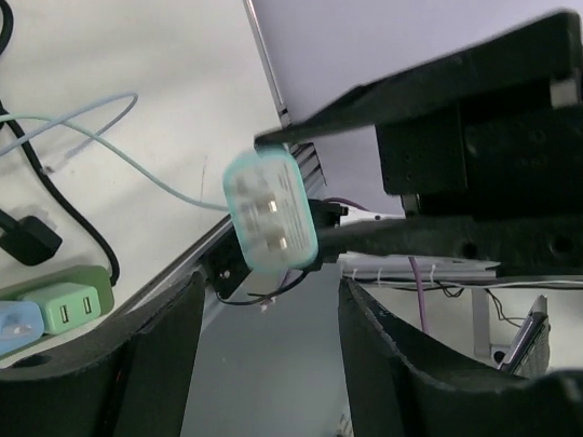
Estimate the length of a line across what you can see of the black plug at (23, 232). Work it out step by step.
Actual span ≈ 3.6 cm
Endpoints: (8, 252), (35, 217)
Span in the image = sqrt((35 - 8)^2 + (252 - 217)^2) = 44 px
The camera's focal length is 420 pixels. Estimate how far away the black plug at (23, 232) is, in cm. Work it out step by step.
Distance from the camera = focal length * actual span / span in the image = 420 * 3.6 / 44 = 34.4 cm
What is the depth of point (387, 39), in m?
0.661
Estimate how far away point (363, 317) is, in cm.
10.5
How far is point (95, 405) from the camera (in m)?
0.068
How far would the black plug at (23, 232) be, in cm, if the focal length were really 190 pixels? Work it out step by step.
Distance from the camera = focal length * actual span / span in the image = 190 * 3.6 / 44 = 15.5 cm
